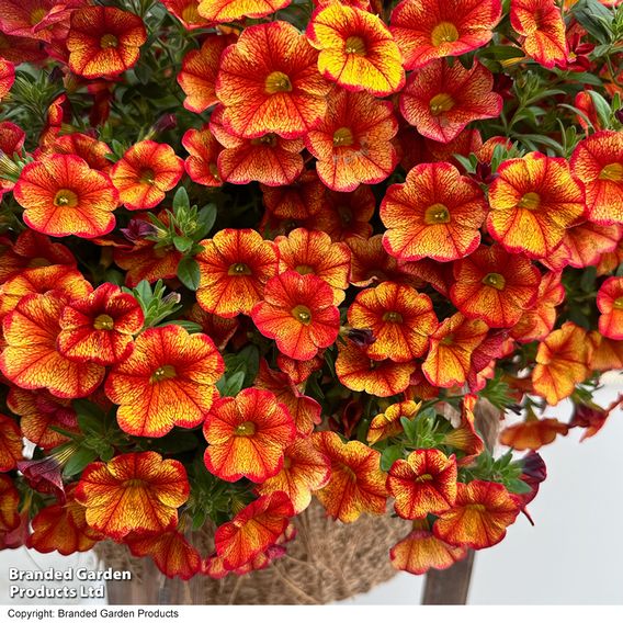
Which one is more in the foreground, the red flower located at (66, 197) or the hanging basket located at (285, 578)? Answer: The red flower.
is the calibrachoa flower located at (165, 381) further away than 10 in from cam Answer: Yes.
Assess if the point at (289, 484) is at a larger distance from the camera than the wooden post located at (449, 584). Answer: No.
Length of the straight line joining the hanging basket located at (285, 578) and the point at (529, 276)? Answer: About 6.2 in.
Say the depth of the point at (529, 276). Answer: About 14.7 in.
